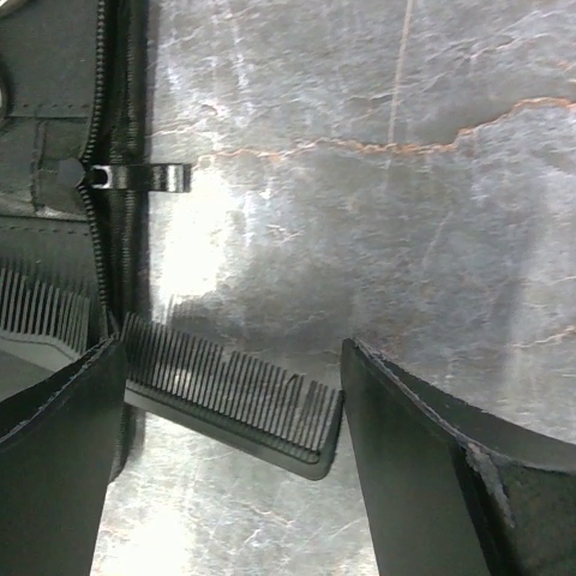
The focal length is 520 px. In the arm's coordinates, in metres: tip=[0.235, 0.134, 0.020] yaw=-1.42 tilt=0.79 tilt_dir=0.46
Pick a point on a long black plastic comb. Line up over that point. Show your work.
Long black plastic comb: pixel (252, 405)
Going straight down, the gripper lands at: (245, 339)
Offset right in the picture: about 0.004 m
Offset up in the picture: about -0.019 m
Picture right, in the arm's axes = (cos(yaw), sin(yaw)) = (cos(-1.42), sin(-1.42)) = (0.150, -0.989)
Picture up, in the arm's axes = (-sin(yaw), cos(yaw)) = (0.989, 0.150)
Move = offset right * picture right + offset up * picture up = 0.004 * (0.150, -0.989) + (-0.019) * (0.989, 0.150) = (-0.018, -0.007) m
Target = tip + move = (0.235, 0.134) + (-0.018, -0.007) = (0.217, 0.127) m
Length of the move = sqrt((-0.018)^2 + (-0.007)^2) = 0.019 m
Lined up before the move (within 0.02 m)? 0.019 < 0.02, so yes
